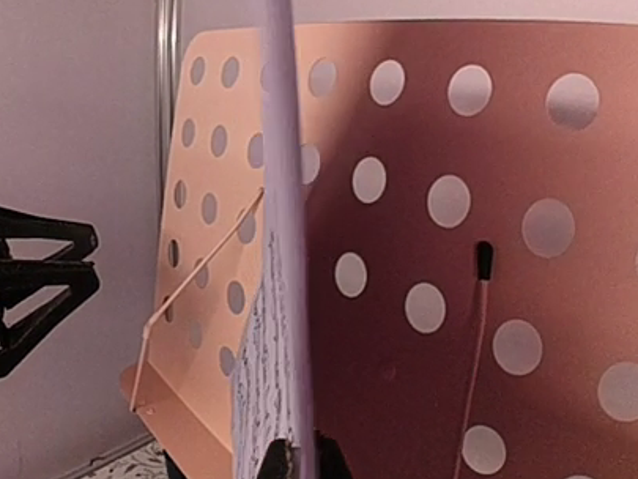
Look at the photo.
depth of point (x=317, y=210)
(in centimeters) Estimated at 24.5 cm.
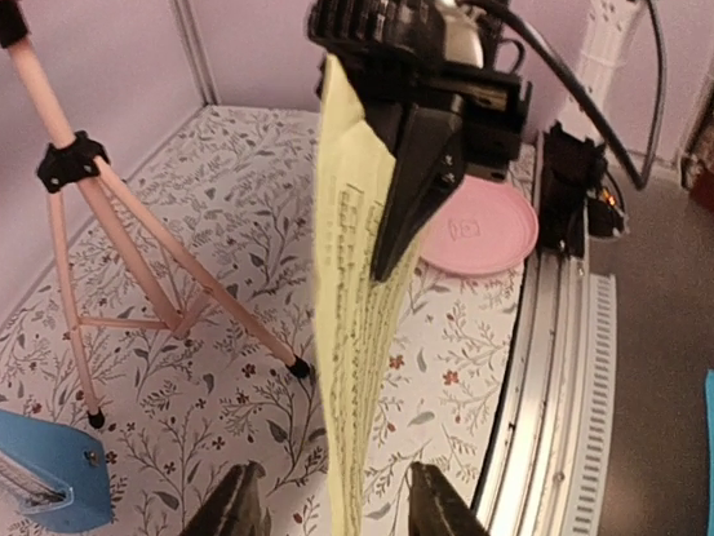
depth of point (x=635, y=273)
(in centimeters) Estimated at 53.2 cm.
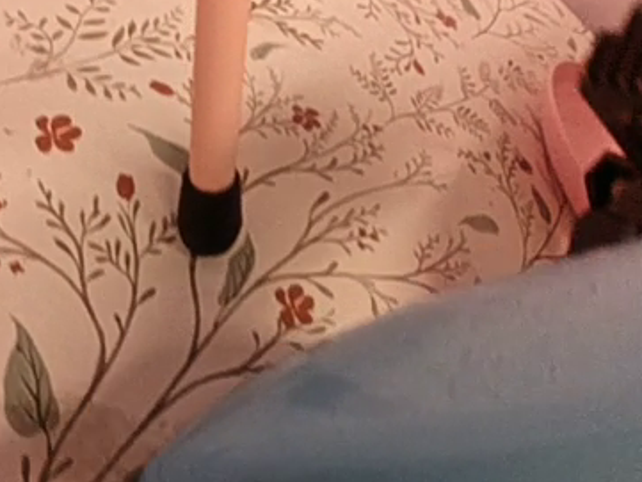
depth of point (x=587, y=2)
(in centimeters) Estimated at 57.7 cm.
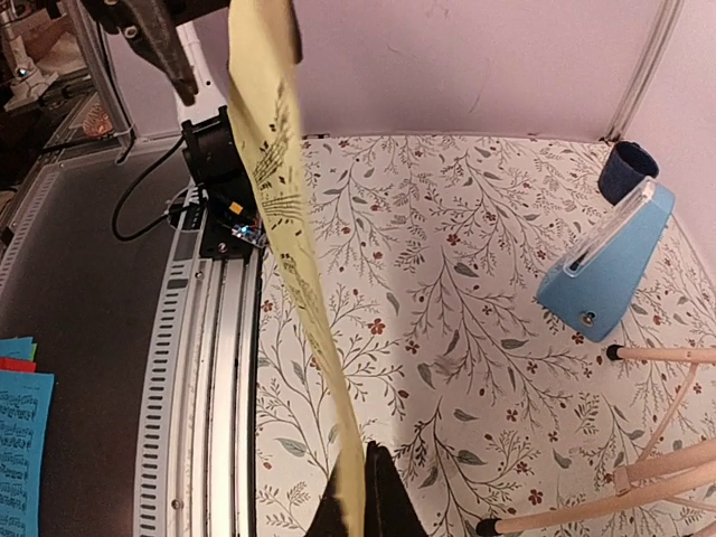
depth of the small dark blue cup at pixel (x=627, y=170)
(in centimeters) Estimated at 48.3 cm.
